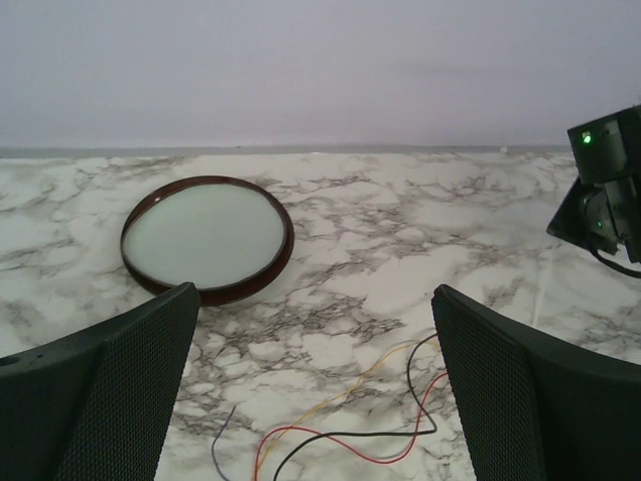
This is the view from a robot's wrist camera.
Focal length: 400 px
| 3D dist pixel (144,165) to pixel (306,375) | 38.5 cm |
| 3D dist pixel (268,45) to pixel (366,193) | 25.1 cm |
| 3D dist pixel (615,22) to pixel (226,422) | 79.8 cm |
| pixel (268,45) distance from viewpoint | 54.6 cm |
